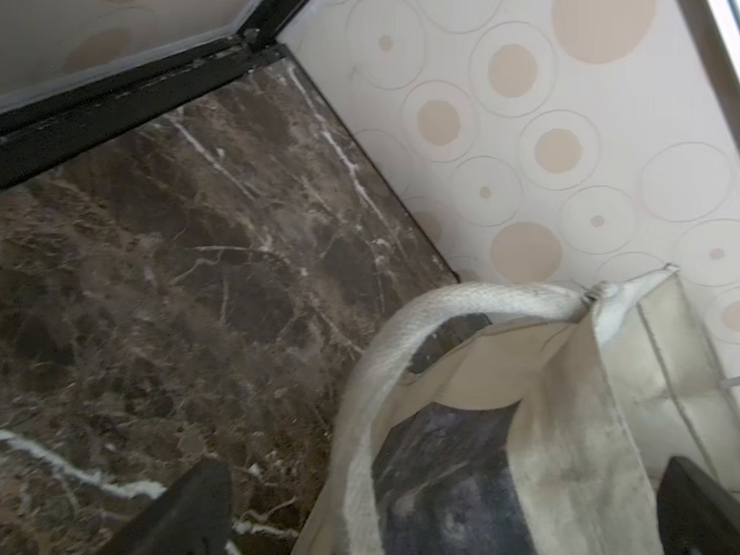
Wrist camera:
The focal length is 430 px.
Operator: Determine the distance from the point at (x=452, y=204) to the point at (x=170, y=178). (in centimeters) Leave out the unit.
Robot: 36.8
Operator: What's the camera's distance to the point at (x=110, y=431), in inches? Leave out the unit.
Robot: 11.5
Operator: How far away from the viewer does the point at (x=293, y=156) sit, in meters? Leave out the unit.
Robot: 0.473
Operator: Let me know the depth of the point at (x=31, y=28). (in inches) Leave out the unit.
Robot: 11.6
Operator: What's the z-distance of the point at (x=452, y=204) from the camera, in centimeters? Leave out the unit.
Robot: 60.8
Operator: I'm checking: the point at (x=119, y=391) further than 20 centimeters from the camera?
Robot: yes
